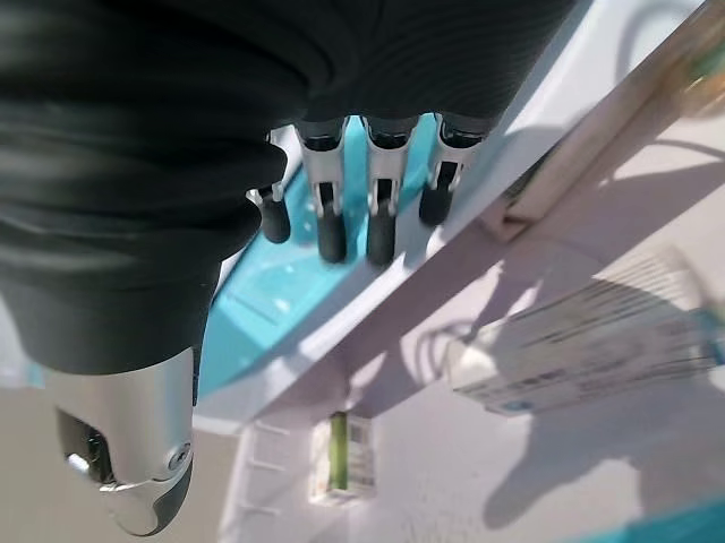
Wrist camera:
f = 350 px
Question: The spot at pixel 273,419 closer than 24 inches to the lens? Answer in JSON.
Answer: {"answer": true}

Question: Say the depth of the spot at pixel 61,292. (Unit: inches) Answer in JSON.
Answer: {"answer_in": 1.9}

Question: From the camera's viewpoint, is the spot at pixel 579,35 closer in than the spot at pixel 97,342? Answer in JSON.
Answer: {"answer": false}

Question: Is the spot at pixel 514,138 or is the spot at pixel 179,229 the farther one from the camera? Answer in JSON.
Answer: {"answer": "spot at pixel 514,138"}

